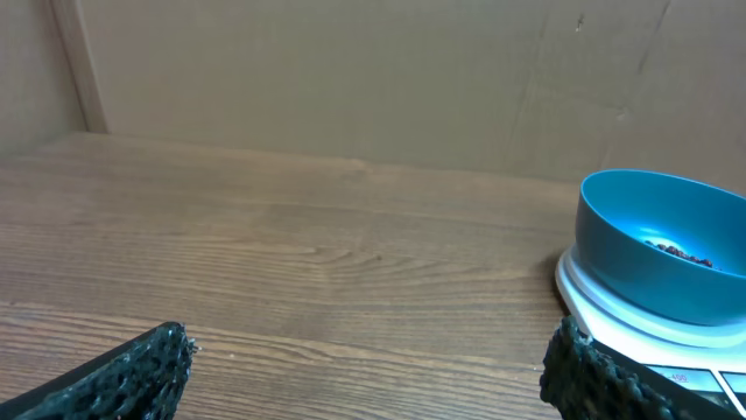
Question: Relative move from jaws to the white scale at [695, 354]? (Unit: centimeters) Leave out the unit. Count right and up and forward as positive.
Answer: (24.5, -15.1, 13.8)

Question: Current distance from fingertips to the blue bowl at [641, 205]? (Unit: centimeters) Leave out the unit.
Answer: 40.5

